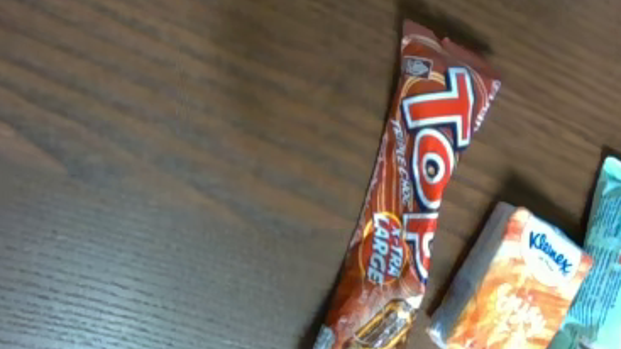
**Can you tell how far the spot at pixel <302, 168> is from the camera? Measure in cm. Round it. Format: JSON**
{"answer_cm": 25}

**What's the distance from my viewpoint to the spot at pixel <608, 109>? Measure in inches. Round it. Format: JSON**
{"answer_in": 11}

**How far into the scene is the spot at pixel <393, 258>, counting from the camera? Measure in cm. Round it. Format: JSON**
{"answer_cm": 23}

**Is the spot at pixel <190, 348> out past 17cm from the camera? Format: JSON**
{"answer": true}

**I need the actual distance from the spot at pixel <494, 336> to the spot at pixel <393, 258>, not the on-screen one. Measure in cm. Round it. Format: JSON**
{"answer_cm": 6}

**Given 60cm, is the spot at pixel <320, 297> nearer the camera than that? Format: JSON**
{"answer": true}

